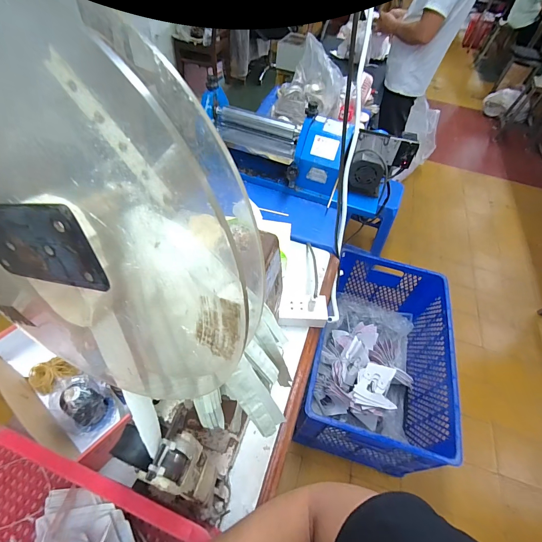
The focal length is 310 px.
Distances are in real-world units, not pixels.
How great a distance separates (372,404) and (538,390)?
0.91 m

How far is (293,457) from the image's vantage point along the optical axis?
1.24 metres

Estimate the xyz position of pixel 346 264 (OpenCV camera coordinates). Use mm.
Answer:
(355, -29, 1469)

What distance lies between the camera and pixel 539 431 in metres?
1.36

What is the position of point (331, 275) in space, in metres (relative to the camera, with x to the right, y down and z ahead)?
(0.176, 0.012, 0.906)

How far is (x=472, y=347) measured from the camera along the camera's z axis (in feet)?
5.22

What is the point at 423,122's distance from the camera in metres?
1.96

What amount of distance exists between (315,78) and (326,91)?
80 millimetres

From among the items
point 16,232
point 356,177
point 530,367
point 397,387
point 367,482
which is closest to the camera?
point 16,232

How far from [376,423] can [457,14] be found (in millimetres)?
1826

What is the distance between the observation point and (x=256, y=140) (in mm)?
1070

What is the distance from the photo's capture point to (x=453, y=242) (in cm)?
212.0

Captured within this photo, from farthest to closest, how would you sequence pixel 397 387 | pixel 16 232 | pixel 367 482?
1. pixel 397 387
2. pixel 367 482
3. pixel 16 232

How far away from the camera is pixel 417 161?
2.12m

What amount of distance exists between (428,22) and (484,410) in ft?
5.81

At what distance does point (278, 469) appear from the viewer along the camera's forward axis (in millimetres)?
605

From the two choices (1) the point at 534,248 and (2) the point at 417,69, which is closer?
(2) the point at 417,69

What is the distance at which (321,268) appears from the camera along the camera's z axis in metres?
0.90

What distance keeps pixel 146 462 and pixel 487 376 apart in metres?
1.73

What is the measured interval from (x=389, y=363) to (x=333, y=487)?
1.19 m

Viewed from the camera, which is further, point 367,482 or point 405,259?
point 405,259

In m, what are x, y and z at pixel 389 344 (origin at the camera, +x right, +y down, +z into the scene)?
(0.546, 0.341, 1.440)

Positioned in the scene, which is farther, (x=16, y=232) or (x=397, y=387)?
(x=397, y=387)
